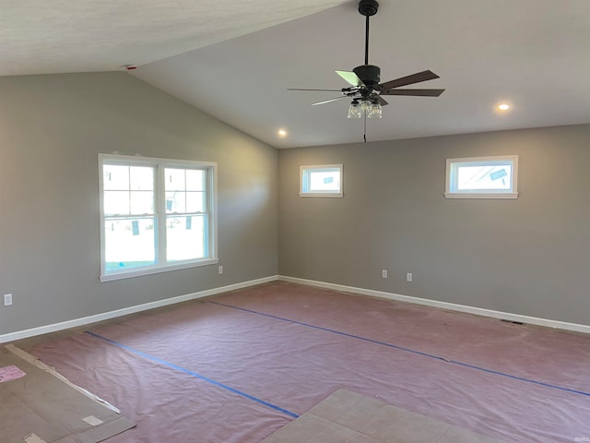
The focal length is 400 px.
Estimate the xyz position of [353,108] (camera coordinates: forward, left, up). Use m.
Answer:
(2.84, -0.42, 0.81)

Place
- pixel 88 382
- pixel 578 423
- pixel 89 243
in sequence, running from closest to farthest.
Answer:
pixel 578 423 → pixel 88 382 → pixel 89 243

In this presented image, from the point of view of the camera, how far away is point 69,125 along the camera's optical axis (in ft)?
15.1

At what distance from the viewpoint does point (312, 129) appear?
6.06 m

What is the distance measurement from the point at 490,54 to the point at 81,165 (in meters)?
4.49

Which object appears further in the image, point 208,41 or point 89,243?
point 89,243

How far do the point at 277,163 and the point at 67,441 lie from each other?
5582mm

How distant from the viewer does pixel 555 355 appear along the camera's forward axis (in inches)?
157

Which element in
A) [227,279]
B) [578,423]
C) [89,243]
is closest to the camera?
[578,423]

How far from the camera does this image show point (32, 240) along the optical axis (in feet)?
14.3

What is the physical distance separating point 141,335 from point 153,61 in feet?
9.90

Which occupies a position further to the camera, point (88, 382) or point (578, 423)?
point (88, 382)

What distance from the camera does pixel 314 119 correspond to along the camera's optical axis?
18.5 ft

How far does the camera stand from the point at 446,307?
564 centimetres

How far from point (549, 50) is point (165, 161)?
15.1 ft

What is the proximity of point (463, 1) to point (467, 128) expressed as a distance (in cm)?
265

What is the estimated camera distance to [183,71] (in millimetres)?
4809

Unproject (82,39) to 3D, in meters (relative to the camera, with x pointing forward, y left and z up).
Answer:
(2.86, 1.53, 1.31)

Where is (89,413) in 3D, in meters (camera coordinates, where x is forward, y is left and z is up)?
(2.85, 1.47, -1.38)

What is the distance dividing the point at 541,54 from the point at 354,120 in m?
2.51

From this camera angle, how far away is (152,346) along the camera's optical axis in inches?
164

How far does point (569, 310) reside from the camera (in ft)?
15.6

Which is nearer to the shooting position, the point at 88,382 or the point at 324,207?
the point at 88,382
